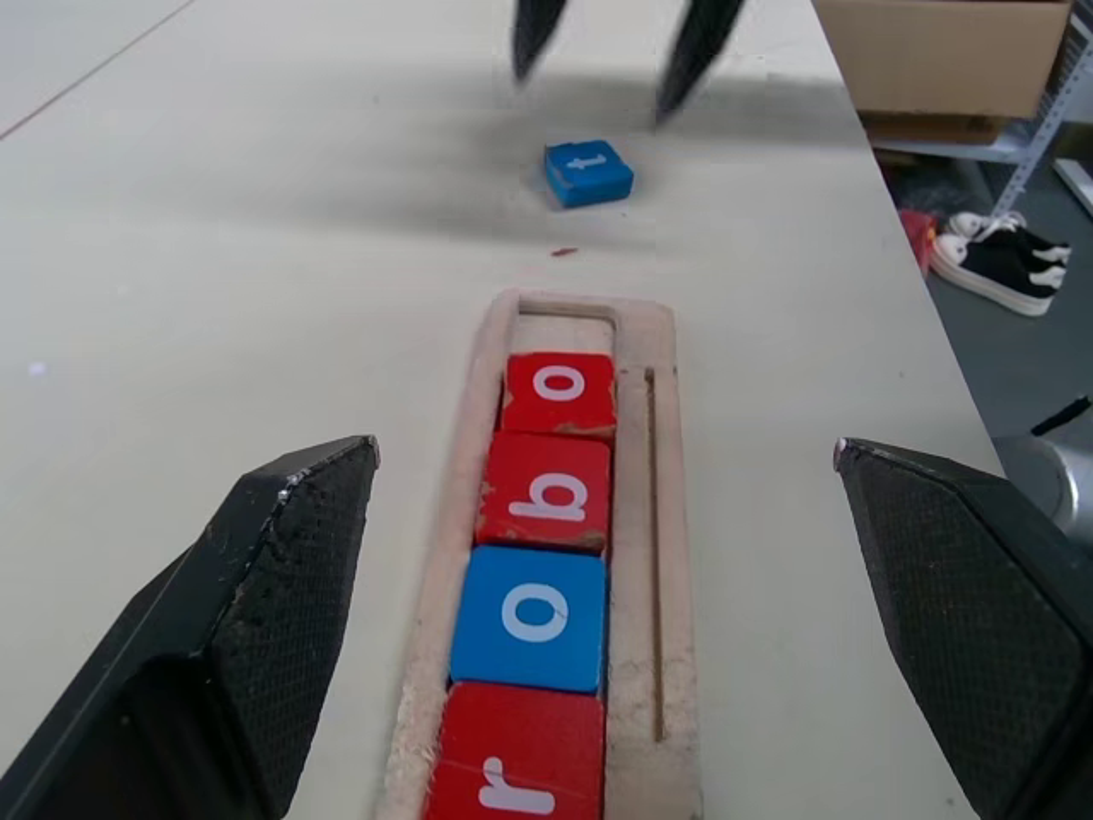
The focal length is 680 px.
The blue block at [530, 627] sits 14.4 cm from the camera.
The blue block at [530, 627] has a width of 3.1 cm.
